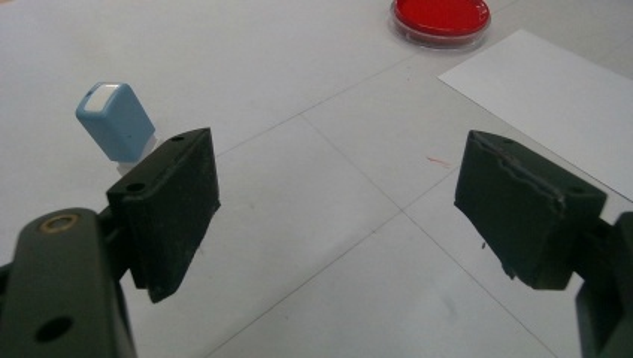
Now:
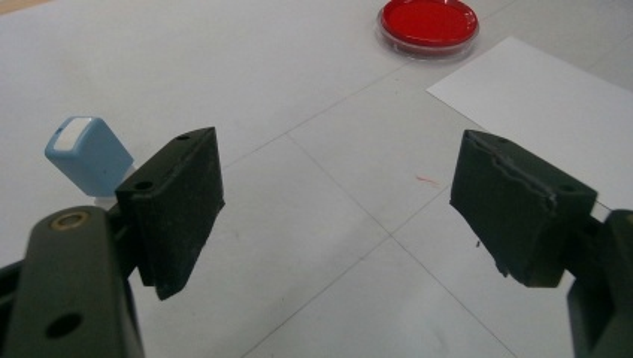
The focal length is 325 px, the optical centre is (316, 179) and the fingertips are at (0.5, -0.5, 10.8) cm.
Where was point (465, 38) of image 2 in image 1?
[476, 28]
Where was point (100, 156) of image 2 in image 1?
[126, 121]
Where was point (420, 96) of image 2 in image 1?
[431, 83]
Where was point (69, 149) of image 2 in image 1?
[99, 111]
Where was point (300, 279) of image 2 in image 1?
[313, 249]
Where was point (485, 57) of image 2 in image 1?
[497, 48]
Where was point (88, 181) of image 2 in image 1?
[113, 144]
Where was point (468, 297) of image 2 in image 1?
[477, 270]
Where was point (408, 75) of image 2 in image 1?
[419, 63]
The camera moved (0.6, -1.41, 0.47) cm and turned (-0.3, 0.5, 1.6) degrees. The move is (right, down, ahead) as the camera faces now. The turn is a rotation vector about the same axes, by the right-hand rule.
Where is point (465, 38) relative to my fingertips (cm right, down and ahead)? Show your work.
Same point in image 1: (476, 28)
Lens distortion: small
With the camera's turn undone = (476, 28) rotated by (0.3, -0.5, -1.6) degrees = (469, 22)
Shift in y = 22 - 38 = -16 px
Pixels from centre = 22 - 179 = -157 px
Depth = (focal length * move down - pixels from centre * move ahead) / shift = (325 * (-1.41) - (-157) * 0.47) / (-16) = (-458.25 - (-73.79)) / (-16) = -384.46 / (-16) = 24.0 cm
Right of the camera = (x - centre x) * depth / focal length = (465 - 316) * 24.0 / 325 = 11.0 cm
Down from the camera = (y - centre y) * depth / focal length = (38 - 179) * 24.0 / 325 = -10.4 cm
From the fingertips = (right, down, depth) - fingertips = (11.0, -10.4, 24.0) - (0.5, -0.5, 10.8) = (10.5, -9.9, 13.2) cm
Between the fingers? no
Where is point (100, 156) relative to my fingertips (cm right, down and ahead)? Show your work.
Same point in image 1: (126, 121)
Lens distortion: small
With the camera's turn undone = (126, 121) rotated by (0.3, -0.5, -1.6) degrees = (120, 124)
Shift in y = 124 - 156 = -32 px
Pixels from centre = 124 - 179 = -55 px
Depth = (focal length * move down - pixels from centre * move ahead) / shift = (325 * (-1.41) - (-55) * 0.47) / (-32) = (-458.25 - (-25.85)) / (-32) = -432.4 / (-32) = 13.5 cm
Right of the camera = (x - centre x) * depth / focal length = (100 - 316) * 13.5 / 325 = -9.0 cm
Down from the camera = (y - centre y) * depth / focal length = (156 - 179) * 13.5 / 325 = -1.0 cm
From the fingertips = (right, down, depth) - fingertips = (-9.0, -1.0, 13.5) - (0.5, -0.5, 10.8) = (-9.5, -0.5, 2.7) cm
Between the fingers? no
